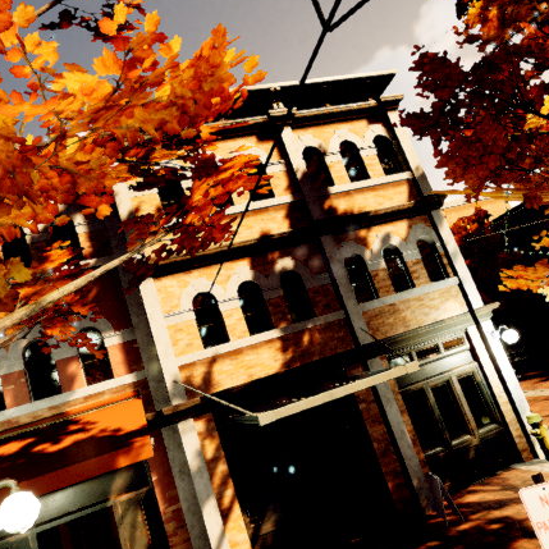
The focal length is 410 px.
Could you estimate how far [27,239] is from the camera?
8.04 m

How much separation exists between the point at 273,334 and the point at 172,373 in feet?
7.13

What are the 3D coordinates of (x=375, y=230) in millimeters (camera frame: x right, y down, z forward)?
(2294, -967, 9854)

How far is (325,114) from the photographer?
10.4m

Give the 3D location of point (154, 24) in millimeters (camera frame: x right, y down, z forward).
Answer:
(-735, -1489, 2542)

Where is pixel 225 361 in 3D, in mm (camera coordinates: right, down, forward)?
(-982, 1737, 7926)

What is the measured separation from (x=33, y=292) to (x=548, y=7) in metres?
8.15

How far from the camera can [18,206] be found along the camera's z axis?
268 cm

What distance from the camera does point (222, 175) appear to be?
4.76 m

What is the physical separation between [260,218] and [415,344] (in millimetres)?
4385

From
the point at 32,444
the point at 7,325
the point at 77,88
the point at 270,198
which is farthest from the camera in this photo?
the point at 270,198

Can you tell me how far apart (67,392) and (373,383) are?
551 cm

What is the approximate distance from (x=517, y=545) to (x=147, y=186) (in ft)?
23.8

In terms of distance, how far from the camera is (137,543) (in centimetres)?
694

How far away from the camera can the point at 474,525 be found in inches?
271

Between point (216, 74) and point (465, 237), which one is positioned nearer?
point (216, 74)

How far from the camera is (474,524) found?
692 centimetres

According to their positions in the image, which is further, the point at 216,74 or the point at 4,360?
the point at 4,360

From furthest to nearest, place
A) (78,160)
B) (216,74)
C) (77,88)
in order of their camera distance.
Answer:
(78,160)
(216,74)
(77,88)

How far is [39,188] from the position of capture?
3100 mm

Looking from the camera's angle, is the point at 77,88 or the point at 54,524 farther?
the point at 54,524

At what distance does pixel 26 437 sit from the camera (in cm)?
666

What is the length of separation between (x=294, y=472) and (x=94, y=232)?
11.5m
